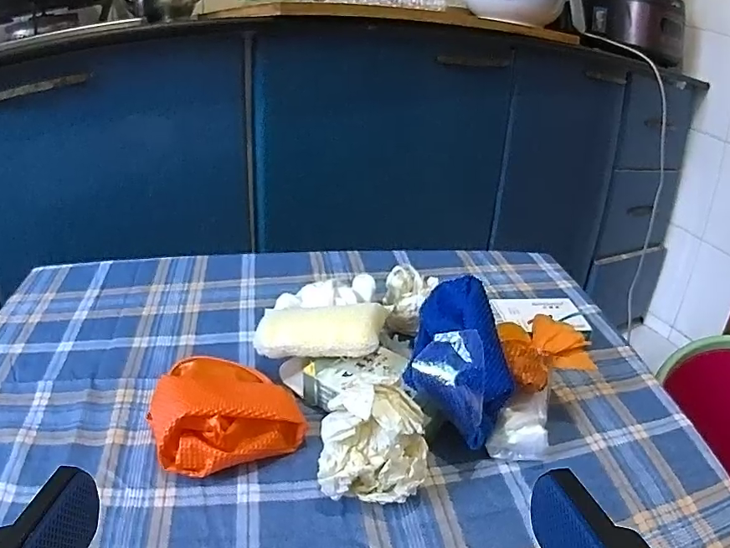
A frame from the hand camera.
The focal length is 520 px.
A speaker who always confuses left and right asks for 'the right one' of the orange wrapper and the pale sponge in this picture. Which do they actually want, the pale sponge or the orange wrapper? The pale sponge.
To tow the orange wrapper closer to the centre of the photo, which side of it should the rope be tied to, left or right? Left.
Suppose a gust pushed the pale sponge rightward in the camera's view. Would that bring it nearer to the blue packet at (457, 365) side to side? Yes.
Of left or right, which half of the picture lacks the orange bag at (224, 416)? Right.
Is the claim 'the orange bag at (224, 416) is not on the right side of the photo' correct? Yes.
